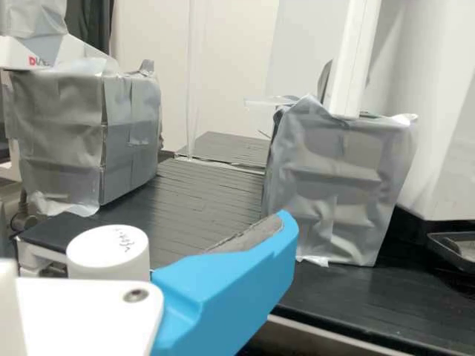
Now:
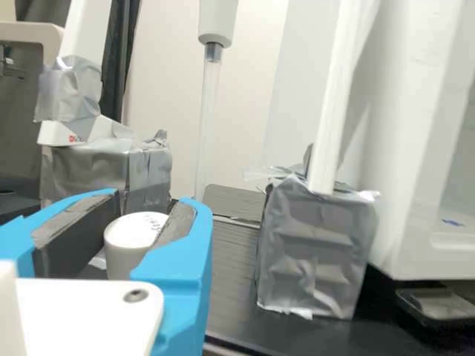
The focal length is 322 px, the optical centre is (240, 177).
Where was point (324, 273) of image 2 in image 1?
[344, 215]
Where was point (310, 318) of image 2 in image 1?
[326, 265]
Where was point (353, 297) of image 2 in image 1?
[377, 241]
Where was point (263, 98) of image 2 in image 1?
[263, 36]
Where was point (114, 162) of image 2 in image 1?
[85, 88]
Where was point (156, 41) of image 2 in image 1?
out of view
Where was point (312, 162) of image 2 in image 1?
[333, 79]
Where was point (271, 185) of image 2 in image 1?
[280, 112]
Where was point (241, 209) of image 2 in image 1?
[242, 155]
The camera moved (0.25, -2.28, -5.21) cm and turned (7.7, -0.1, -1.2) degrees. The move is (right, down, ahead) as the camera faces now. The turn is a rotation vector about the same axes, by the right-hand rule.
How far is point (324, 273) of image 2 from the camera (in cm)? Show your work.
In image 1: (344, 215)
Lens distortion: small
Without the rotation = (344, 215) rotated by (-7.7, 0.1, 1.2) degrees = (346, 262)
Parallax in x = 346 − 324 = 22 px
Pixels from centre = 346 − 240 = 106 px
Depth = (focal length × move right − pixels from centre × move ahead) ÷ parallax = (322 × 0.25 − 106 × (-5.21)) ÷ 22 = (80.5 − (-552.26)) ÷ 22 = 632.76 ÷ 22 = 28.8 cm
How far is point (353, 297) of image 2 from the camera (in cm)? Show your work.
In image 1: (377, 241)
Lens distortion: small
Without the rotation = (377, 241) rotated by (-7.7, 0.1, 1.2) degrees = (381, 291)
Parallax in x = 381 − 353 = 28 px
Pixels from centre = 381 − 240 = 141 px
Depth = (focal length × move right − pixels from centre × move ahead) ÷ parallax = (322 × 0.25 − 141 × (-5.21)) ÷ 28 = (80.5 − (-734.61)) ÷ 28 = 815.11 ÷ 28 = 29.1 cm
